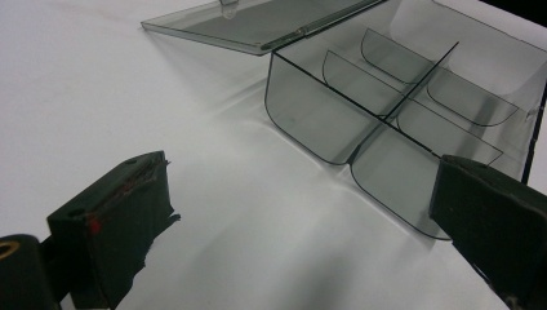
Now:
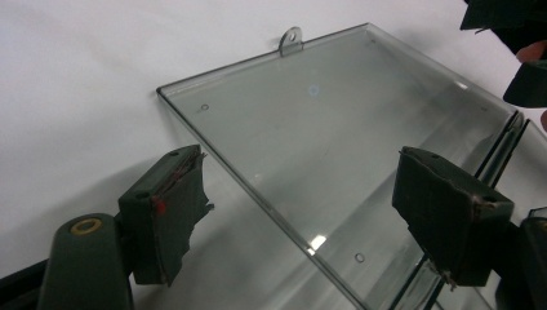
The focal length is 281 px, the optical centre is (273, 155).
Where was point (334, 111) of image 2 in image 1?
[266, 27]
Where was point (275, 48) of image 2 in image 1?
[219, 4]
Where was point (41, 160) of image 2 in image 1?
[83, 56]
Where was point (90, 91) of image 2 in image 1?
[105, 30]
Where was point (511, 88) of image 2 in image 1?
moved
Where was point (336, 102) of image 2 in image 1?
[267, 23]
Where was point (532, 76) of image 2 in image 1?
moved
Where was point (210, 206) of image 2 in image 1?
on the gripper
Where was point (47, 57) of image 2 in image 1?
[80, 21]
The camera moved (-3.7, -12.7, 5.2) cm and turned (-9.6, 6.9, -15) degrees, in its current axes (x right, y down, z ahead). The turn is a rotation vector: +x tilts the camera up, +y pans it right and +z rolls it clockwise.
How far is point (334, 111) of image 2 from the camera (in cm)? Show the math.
Match in image 1: (266, 27)
Lens distortion: small
Corrected for the turn = (266, 27) rotated by (9.6, -6.9, 15) degrees = (273, -37)
Shift in y = -37 - 111 = -148 px
Pixels from centre = -37 - 155 = -192 px
Depth = (focal length × move down - pixels from centre × move ahead) / shift = (281 × (-12.7) - (-192) × 5.2) / (-148) = (-3568.7 - (-998.4)) / (-148) = -2570.3 / (-148) = 17.4 cm
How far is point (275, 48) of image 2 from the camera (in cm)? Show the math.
Match in image 1: (219, 4)
Lens distortion: small
Corrected for the turn = (219, 4) rotated by (9.6, -6.9, 15) degrees = (229, -83)
Shift in y = -83 - 48 = -131 px
Pixels from centre = -83 - 155 = -238 px
Depth = (focal length × move down - pixels from centre × move ahead) / shift = (281 × (-12.7) - (-238) × 5.2) / (-131) = (-3568.7 - (-1237.6)) / (-131) = -2331.1 / (-131) = 17.8 cm
